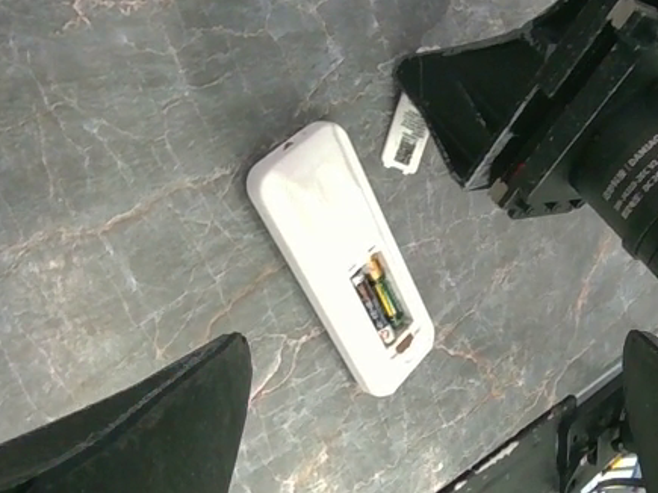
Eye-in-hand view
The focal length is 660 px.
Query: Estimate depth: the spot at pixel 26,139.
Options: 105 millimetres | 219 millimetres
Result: 219 millimetres
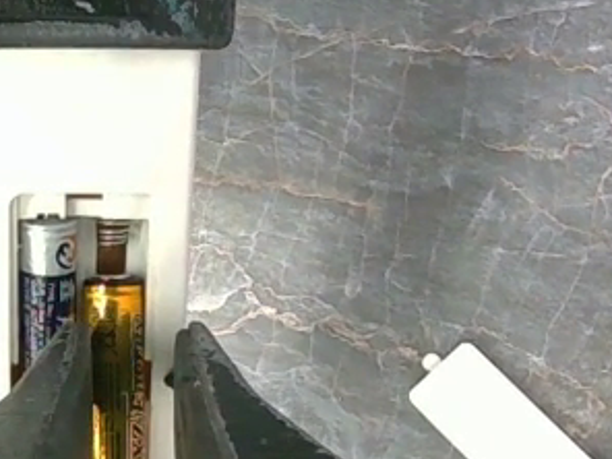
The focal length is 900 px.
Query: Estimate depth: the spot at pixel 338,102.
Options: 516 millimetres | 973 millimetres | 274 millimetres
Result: 274 millimetres
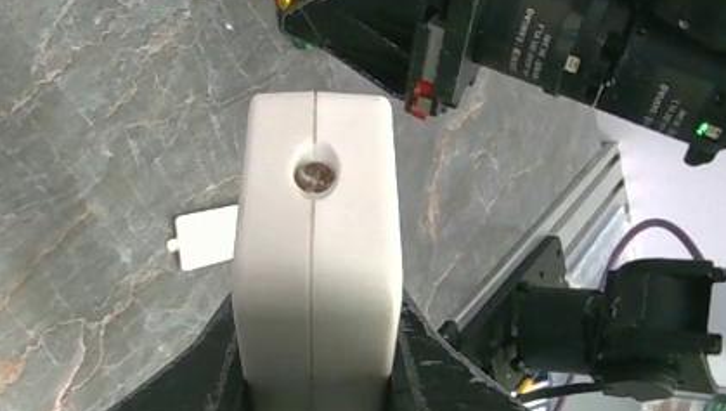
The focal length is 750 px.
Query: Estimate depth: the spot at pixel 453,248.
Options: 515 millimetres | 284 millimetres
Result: 515 millimetres
